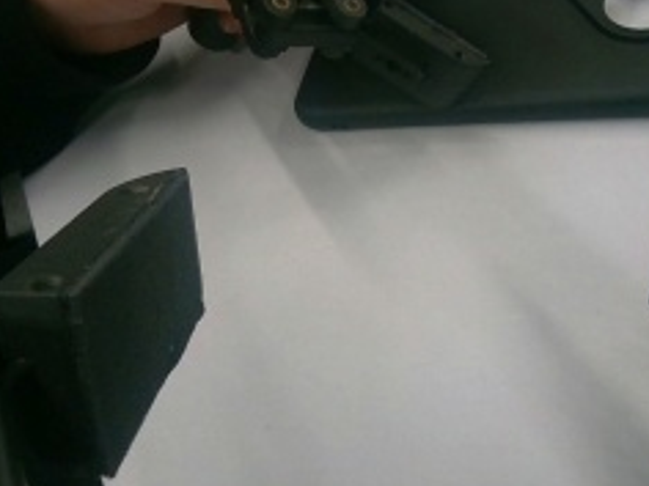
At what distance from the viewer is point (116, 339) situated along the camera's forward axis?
0.076 meters

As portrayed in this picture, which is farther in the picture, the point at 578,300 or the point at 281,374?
the point at 281,374

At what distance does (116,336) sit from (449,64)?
0.141 metres

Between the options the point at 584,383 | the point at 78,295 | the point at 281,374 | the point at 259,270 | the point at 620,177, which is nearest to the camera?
the point at 78,295

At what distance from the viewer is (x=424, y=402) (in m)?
0.168

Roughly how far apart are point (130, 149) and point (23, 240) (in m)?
0.069

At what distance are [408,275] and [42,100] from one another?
0.192 metres

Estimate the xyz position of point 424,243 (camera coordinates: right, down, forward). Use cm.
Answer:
(3.3, 0.0, 19.2)

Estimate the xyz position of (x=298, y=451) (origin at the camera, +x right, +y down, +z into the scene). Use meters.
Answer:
(-0.007, 0.060, 0.178)

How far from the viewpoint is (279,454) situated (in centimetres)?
18.1

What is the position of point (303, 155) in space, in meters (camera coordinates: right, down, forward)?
(-0.007, -0.035, 0.235)

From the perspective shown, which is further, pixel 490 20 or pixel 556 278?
pixel 490 20

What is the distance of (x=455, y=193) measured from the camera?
0.196 m

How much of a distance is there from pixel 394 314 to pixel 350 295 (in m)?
0.018

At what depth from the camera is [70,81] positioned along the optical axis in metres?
0.267

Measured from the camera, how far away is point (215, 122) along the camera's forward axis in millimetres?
269

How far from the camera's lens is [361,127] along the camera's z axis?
0.226 m

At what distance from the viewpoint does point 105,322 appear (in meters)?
0.074

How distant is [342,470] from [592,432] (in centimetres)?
6.8

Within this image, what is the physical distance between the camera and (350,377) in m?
0.182

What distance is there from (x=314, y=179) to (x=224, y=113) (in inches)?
2.66

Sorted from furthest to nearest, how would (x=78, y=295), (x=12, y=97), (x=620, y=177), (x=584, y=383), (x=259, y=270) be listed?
(x=12, y=97), (x=259, y=270), (x=620, y=177), (x=584, y=383), (x=78, y=295)

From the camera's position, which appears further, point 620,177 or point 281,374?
point 281,374
